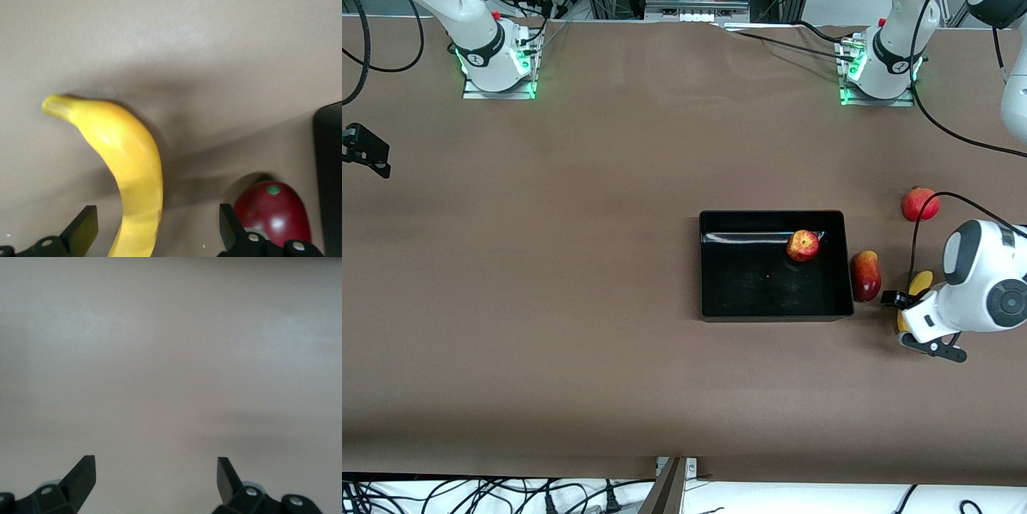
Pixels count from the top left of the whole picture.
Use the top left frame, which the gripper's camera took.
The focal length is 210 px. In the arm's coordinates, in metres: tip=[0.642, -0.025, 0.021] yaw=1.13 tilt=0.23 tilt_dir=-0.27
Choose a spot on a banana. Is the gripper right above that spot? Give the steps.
Banana: at (128, 161)
Going straight down, the gripper lands at: (159, 209)
Offset right in the image ~ -0.020 m
Offset up in the image ~ 0.045 m
Image right, in the arm's axes = (cos(yaw), sin(yaw)) = (cos(1.13), sin(1.13)) = (0.427, 0.904)
Image up, in the arm's axes = (-sin(yaw), cos(yaw)) = (-0.904, 0.427)
Move = offset right * image right + offset up * image up = -0.020 * (0.427, 0.904) + 0.045 * (-0.904, 0.427) = (-0.049, 0.001) m
New position = tip + move = (0.642, -0.025) + (-0.049, 0.001) = (0.593, -0.024) m
Length of the move = sqrt((-0.049)**2 + 0.001**2) = 0.049 m
Lined up (within 0.02 m)? 0.049 >= 0.02, so no
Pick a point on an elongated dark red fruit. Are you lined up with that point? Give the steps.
Elongated dark red fruit: at (272, 211)
Going straight down, the gripper lands at: (159, 209)
Offset right in the image ~ 0.084 m
Offset up in the image ~ 0.005 m
Image right, in the arm's axes = (cos(yaw), sin(yaw)) = (cos(1.13), sin(1.13)) = (0.427, 0.904)
Image up, in the arm's axes = (-sin(yaw), cos(yaw)) = (-0.904, 0.427)
Move = offset right * image right + offset up * image up = 0.084 * (0.427, 0.904) + 0.005 * (-0.904, 0.427) = (0.031, 0.078) m
New position = tip + move = (0.642, -0.025) + (0.031, 0.078) = (0.673, 0.053) m
Length of the move = sqrt(0.031**2 + 0.078**2) = 0.084 m
Lined up (within 0.02 m)? 0.084 >= 0.02, so no
